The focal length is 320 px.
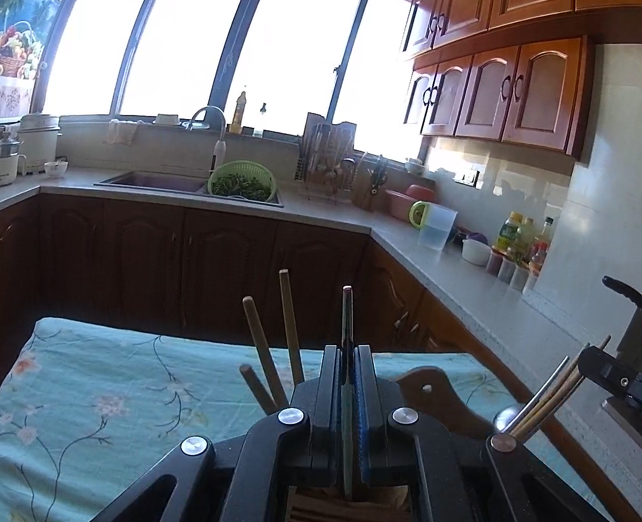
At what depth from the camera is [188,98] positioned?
1531mm

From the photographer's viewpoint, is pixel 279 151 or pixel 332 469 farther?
pixel 279 151

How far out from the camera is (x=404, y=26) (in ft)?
5.147

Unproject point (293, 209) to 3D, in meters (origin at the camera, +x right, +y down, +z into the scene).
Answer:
(-0.106, -0.200, 1.219)

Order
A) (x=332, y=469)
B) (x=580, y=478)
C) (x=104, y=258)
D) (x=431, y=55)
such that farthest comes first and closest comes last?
(x=431, y=55) > (x=104, y=258) > (x=580, y=478) > (x=332, y=469)

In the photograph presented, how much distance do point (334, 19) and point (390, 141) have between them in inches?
34.27

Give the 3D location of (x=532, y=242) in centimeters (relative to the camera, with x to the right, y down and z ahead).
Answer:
(79.0, -8.1, 100.0)

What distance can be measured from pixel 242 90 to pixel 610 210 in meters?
1.784

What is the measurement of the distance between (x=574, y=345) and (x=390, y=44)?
189.9 centimetres

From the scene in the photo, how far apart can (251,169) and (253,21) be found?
983 millimetres

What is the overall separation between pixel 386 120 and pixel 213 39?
3.839 feet

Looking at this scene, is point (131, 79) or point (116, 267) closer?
point (116, 267)

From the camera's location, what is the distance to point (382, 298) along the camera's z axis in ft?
3.472

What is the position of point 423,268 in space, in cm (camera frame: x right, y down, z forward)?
(28.8, 1.9, 86.6)

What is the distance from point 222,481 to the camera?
5.8 cm

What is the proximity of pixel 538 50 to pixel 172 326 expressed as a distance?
70.56 inches

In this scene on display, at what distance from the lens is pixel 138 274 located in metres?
1.113

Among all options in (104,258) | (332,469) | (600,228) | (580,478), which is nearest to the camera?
(332,469)

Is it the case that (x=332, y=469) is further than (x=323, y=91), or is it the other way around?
(x=323, y=91)

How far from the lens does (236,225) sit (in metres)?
1.130

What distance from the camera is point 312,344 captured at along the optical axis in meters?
1.363

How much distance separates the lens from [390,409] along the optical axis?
0.264 ft

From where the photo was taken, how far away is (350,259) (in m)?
1.256
